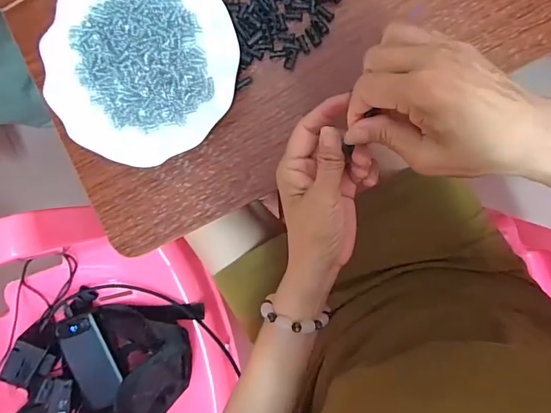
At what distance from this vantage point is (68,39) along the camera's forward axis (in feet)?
1.252

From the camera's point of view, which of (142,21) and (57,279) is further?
(57,279)

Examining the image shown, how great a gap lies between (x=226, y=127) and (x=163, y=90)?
0.066 meters

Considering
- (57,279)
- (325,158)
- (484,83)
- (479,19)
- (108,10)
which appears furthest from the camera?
(57,279)

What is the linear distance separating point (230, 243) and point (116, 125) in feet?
0.621

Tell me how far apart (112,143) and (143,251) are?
10.9 cm

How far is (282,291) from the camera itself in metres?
0.327

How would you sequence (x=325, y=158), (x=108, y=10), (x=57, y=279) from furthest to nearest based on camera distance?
1. (x=57, y=279)
2. (x=108, y=10)
3. (x=325, y=158)

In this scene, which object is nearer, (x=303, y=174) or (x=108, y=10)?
(x=303, y=174)

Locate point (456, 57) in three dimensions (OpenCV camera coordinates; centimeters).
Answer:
(10.7, -8.8, 22.4)

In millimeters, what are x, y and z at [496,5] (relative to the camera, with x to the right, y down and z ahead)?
(200, -182, 337)

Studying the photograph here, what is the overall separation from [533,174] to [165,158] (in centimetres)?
29.4

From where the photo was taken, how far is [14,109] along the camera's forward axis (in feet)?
2.266

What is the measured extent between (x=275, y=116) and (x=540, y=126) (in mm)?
231

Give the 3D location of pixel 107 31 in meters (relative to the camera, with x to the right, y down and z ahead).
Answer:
(-0.156, -0.164, 0.378)

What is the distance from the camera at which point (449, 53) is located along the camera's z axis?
224mm

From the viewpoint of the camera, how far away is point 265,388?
33.8 cm

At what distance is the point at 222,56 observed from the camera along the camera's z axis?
1.195ft

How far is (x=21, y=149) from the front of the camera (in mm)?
949

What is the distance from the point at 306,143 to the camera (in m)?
0.306

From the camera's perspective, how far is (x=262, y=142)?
389 mm

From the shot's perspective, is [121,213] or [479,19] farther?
[121,213]

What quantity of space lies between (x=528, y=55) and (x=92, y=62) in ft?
1.323
